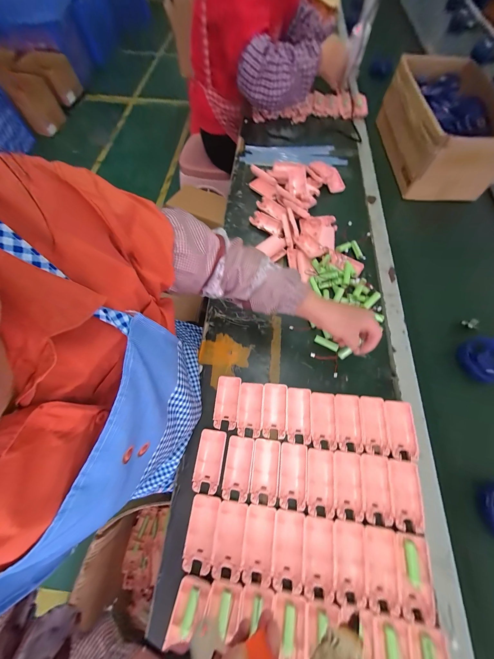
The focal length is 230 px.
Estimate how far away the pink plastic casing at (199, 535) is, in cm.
35.3
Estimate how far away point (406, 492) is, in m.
0.359
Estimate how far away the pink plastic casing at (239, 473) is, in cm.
38.3
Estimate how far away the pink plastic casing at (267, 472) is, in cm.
38.8
